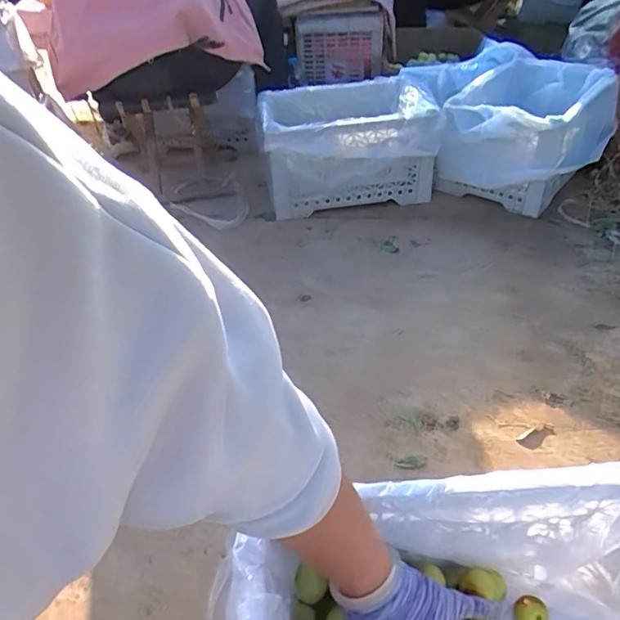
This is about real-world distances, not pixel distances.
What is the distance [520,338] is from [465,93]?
684 mm

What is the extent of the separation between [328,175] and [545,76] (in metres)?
0.722

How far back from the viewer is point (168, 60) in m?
1.226

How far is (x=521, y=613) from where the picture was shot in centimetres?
56.5

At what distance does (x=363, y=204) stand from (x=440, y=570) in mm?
979

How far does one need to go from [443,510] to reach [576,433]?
16.69 inches

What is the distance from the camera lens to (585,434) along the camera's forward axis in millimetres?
826

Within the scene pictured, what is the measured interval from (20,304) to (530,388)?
35.26 inches

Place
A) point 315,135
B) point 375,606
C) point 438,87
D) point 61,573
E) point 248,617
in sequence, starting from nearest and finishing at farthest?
point 61,573 → point 248,617 → point 375,606 → point 315,135 → point 438,87

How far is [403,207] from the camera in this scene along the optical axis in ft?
4.522

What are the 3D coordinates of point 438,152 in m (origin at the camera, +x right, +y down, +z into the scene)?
(0.328, -0.401, 1.319)

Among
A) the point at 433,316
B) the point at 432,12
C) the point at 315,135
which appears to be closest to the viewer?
the point at 433,316

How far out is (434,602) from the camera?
0.499 metres

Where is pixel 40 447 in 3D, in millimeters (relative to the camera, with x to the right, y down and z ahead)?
(-93, 47, 179)

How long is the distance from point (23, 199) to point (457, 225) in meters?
1.256

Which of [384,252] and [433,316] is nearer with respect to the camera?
[433,316]

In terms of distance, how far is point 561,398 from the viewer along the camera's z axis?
88.3 centimetres

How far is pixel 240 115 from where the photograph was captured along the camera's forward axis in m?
1.565

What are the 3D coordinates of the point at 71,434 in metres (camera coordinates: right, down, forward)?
(-0.084, 0.044, 0.183)

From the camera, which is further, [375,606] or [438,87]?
[438,87]

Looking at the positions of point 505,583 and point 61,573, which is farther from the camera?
point 505,583

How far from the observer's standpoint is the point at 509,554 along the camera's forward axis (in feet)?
1.872

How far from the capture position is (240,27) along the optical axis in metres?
1.270
